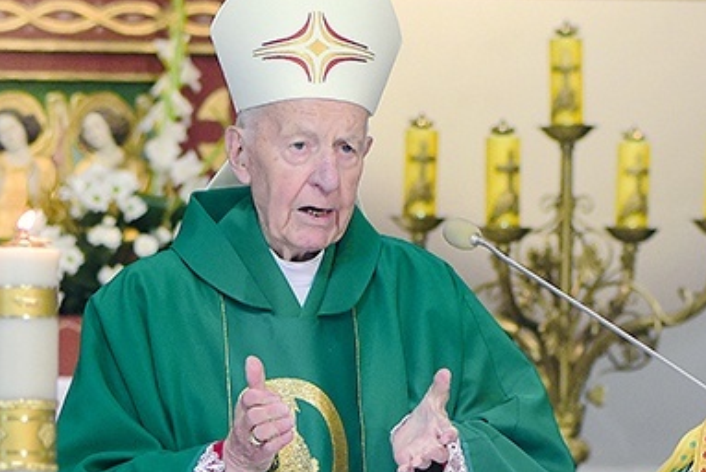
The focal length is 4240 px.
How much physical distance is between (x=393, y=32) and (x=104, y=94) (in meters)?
3.52

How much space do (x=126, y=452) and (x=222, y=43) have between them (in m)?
1.02

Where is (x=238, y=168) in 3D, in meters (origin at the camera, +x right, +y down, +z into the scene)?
(-0.19, -0.11, 7.00)

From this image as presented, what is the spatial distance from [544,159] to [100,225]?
94.7 inches

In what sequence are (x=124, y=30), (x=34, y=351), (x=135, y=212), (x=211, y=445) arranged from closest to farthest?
(x=34, y=351)
(x=211, y=445)
(x=135, y=212)
(x=124, y=30)

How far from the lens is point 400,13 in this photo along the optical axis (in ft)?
36.6

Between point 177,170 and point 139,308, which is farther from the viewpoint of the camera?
point 177,170

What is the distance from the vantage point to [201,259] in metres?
6.96

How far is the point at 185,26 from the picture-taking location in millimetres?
10401

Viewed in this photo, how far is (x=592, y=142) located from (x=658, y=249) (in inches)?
13.1

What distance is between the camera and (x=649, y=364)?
11.2 m

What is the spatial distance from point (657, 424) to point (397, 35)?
163 inches

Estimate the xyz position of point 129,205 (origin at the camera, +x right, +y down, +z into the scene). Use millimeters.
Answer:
(-474, -65, 9033)

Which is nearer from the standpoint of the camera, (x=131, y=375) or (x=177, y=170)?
(x=131, y=375)

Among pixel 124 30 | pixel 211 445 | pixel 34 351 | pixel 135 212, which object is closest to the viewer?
pixel 34 351

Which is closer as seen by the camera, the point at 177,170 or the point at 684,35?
the point at 177,170

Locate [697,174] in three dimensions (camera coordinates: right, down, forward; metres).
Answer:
(0.91, -0.16, 11.25)

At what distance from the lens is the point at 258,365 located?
5.88m

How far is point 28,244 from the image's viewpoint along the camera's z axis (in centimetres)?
475

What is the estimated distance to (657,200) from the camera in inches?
442

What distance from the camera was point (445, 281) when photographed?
7180 mm

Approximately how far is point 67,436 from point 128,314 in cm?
38

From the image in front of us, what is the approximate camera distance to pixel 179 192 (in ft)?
30.9
